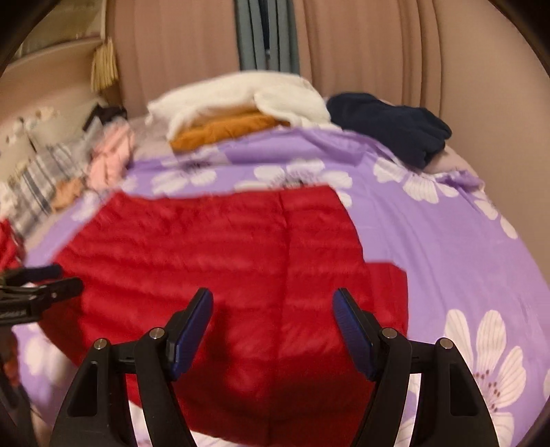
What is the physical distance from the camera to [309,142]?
1.464 feet

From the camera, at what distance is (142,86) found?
0.996 m

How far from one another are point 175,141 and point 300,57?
88.9cm

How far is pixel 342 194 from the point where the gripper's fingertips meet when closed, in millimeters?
285

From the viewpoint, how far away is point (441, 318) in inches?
6.56

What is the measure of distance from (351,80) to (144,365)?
4.349 ft

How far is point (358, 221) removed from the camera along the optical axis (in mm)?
304

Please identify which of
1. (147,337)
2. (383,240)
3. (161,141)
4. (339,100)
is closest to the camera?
(147,337)

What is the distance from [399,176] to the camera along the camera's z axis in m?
0.383

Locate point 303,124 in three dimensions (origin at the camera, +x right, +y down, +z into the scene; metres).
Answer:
(0.067, -0.261, 0.445)

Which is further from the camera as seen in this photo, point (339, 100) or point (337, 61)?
point (337, 61)

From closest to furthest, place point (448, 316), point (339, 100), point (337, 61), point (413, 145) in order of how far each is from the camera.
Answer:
point (448, 316)
point (413, 145)
point (339, 100)
point (337, 61)

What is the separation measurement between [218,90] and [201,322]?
1.898 feet

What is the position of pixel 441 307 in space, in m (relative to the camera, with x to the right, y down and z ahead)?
(0.187, 0.080, 0.176)

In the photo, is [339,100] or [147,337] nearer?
[147,337]

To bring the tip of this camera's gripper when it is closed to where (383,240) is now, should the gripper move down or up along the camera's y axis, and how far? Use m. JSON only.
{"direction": "up", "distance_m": 0.032}

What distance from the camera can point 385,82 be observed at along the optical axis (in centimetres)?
84.4

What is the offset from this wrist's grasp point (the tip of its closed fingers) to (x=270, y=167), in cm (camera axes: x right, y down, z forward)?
(-1.0, -19.6, 34.3)

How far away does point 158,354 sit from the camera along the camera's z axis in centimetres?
6.4

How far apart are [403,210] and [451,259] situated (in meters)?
0.119

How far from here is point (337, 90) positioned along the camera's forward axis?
0.955 m

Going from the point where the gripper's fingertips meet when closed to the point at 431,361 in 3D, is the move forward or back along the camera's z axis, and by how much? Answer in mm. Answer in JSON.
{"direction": "back", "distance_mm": 71}

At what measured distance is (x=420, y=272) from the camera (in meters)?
0.216

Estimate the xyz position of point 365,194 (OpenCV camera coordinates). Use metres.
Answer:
(0.164, -0.078, 0.357)

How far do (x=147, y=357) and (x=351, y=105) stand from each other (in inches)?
22.98

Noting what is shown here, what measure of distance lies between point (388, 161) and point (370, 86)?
34.94 inches
